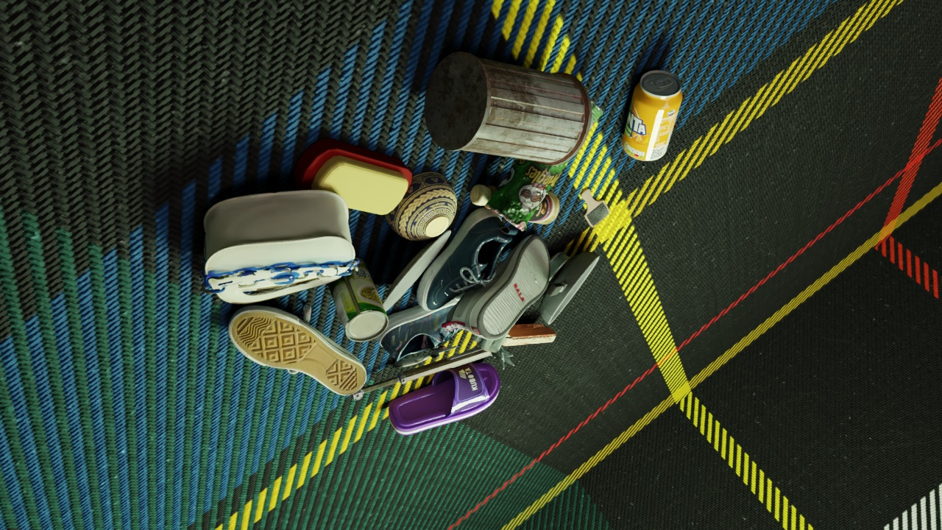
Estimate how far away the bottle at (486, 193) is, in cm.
112.6
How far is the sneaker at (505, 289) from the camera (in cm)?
124.1
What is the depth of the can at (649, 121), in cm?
114.8
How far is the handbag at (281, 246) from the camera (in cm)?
88.4
